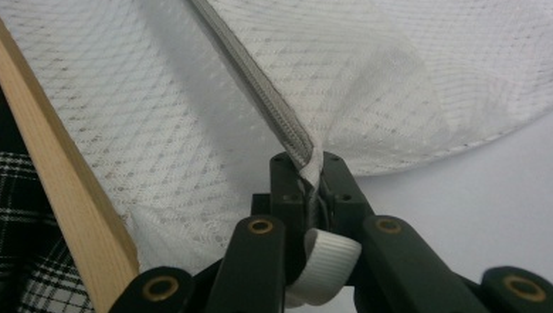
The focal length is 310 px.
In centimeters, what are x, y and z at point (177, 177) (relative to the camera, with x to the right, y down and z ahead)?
(-3.9, 0.8, 12.1)

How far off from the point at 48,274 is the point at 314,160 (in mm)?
198

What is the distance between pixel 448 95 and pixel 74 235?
8.13 inches

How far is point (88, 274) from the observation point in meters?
0.131

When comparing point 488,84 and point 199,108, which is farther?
point 488,84

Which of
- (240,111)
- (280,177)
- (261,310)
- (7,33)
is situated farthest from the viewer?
(7,33)

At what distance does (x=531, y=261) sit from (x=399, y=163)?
7.9 cm

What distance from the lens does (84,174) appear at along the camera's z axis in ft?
0.477

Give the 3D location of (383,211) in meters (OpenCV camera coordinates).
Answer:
(0.052, 0.027, 0.148)

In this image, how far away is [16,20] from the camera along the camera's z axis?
16.7 centimetres

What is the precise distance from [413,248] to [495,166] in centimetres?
13.9

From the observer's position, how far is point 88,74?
146 mm

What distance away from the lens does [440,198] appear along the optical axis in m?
0.157

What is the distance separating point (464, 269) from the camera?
0.143m

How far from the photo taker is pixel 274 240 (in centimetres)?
6.6

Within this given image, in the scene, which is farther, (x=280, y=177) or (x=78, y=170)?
(x=78, y=170)

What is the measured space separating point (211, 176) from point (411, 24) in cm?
17.1

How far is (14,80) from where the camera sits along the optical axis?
0.518 feet

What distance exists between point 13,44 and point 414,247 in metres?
0.214

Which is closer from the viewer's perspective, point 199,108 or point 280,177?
point 280,177

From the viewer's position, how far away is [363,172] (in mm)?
145

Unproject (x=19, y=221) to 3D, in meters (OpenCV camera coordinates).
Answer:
(-0.155, 0.039, 0.185)

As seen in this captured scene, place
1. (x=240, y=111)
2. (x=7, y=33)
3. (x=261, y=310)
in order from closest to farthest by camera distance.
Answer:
(x=261, y=310) < (x=240, y=111) < (x=7, y=33)
